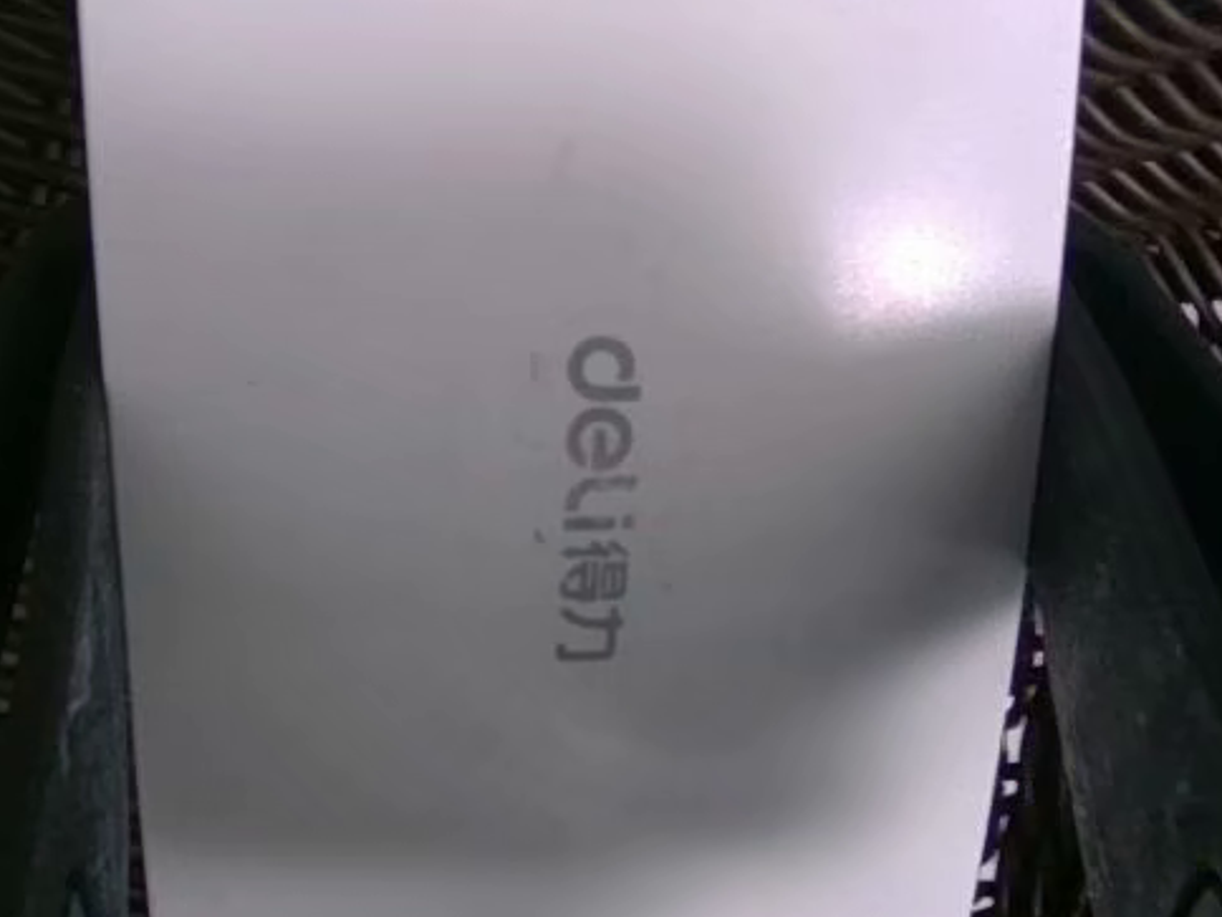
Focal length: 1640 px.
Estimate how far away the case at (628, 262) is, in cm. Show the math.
Real size ≈ 5.9 cm
Opposite edges: (97, 262), (1061, 262)
Size in pixels = 1061 - 97 = 964 px
Depth = focal length × real size / size in pixels = 1640 × 5.9 / 964 = 10.0 cm
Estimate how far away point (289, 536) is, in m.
0.103
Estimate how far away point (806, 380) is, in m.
0.102
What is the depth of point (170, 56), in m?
0.094
